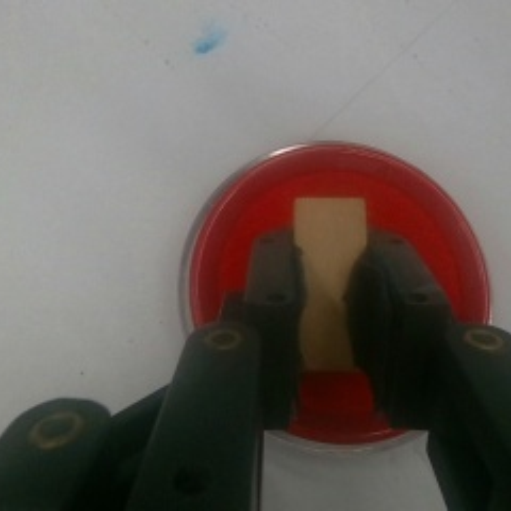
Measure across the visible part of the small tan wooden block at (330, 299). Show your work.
Actual size: about 3.5 cm
Endpoints: (330, 199), (330, 369)
Size in pixels = 369 - 199 = 170 px
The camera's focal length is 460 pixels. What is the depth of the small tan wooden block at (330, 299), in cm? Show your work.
Depth = focal length * actual size / size in pixels = 460 * 3.5 / 170 = 9.5 cm
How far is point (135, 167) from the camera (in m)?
0.132
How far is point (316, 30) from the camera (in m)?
0.151
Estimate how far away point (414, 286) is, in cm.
7.8
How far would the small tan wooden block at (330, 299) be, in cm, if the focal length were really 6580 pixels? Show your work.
Depth = focal length * actual size / size in pixels = 6580 * 3.5 / 170 = 135.5 cm
